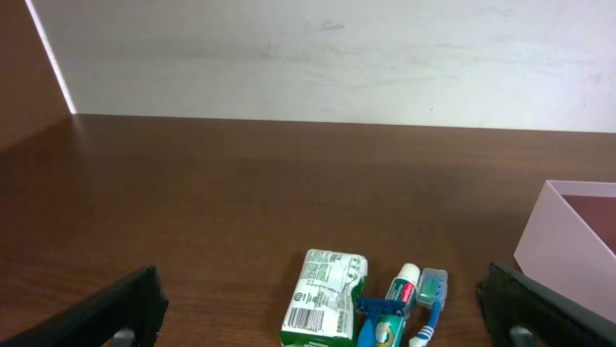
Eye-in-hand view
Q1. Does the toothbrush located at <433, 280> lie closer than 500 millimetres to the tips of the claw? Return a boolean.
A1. True

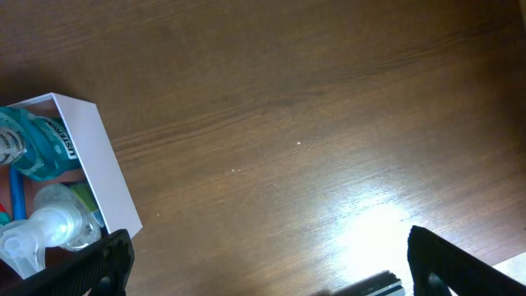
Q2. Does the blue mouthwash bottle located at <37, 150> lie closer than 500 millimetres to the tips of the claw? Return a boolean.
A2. True

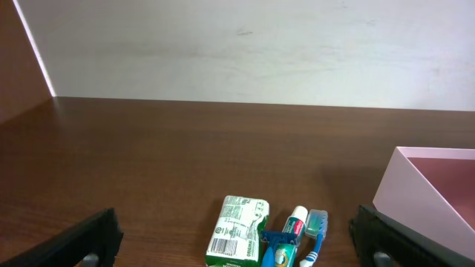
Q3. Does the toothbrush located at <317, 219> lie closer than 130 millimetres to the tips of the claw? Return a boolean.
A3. False

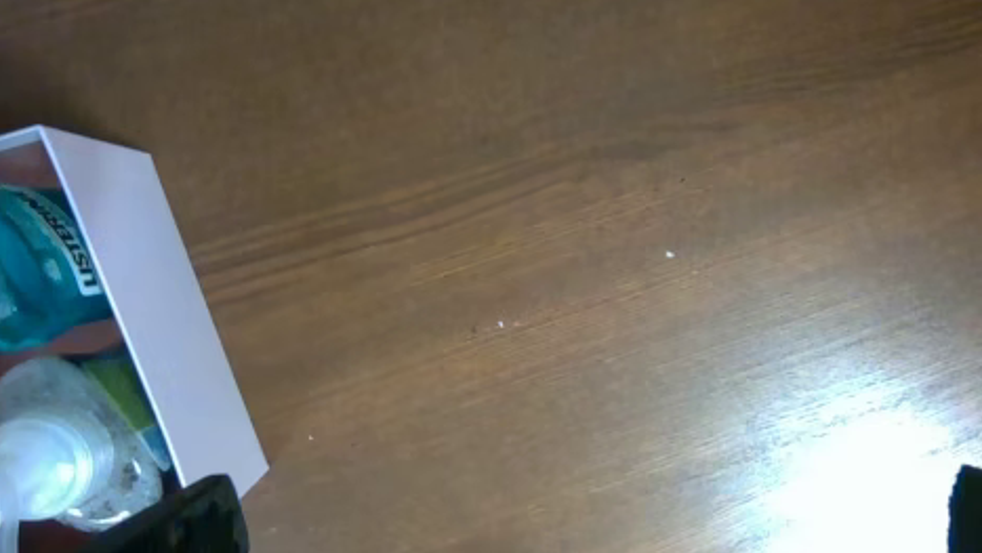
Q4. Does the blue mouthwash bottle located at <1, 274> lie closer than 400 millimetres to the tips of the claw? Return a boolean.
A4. True

